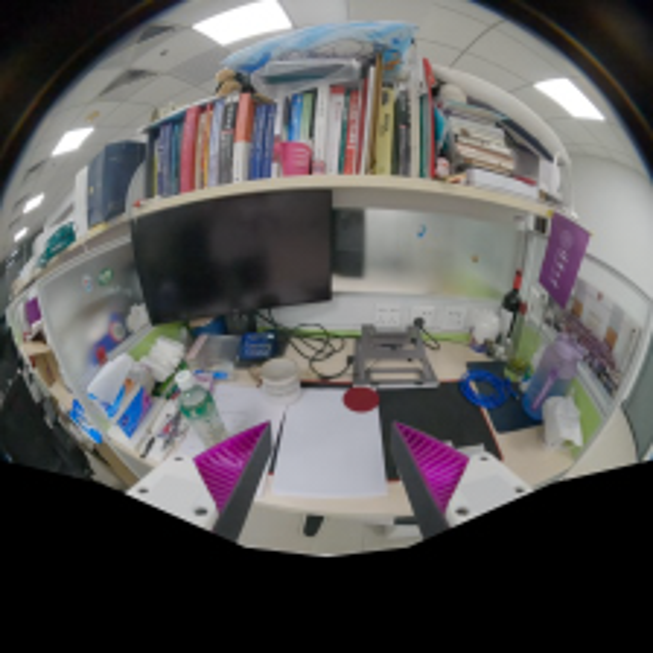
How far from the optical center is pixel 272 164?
1.522 ft

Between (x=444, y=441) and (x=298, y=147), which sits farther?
(x=444, y=441)

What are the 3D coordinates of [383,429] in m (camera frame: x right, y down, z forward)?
(0.120, 0.225, 0.508)

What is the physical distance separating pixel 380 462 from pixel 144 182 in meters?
0.93

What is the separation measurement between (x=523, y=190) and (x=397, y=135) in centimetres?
29.5

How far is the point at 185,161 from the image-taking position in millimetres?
460

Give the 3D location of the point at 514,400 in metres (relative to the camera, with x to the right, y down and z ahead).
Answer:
(0.503, 0.202, 0.523)

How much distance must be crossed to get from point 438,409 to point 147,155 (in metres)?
1.05

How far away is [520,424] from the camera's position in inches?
17.71

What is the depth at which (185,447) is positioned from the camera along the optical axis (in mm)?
450

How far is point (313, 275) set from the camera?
69.5cm

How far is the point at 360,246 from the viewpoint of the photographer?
73.3 cm

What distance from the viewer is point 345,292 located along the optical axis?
0.81 meters

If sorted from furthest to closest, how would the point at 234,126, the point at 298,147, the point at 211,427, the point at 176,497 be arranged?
the point at 234,126 > the point at 298,147 > the point at 211,427 > the point at 176,497

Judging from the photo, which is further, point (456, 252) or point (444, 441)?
point (456, 252)

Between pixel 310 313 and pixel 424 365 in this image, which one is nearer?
pixel 424 365

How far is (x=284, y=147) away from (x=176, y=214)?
32.7 cm

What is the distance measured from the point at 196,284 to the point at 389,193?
586mm

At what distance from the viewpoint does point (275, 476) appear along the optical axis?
40.9 cm

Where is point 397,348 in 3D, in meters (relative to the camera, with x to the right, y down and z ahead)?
(0.201, 0.065, 0.707)

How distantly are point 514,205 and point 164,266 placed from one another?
855 millimetres

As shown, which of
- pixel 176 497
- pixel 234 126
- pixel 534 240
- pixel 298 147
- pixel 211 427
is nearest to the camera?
pixel 176 497

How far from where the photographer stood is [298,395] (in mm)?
585
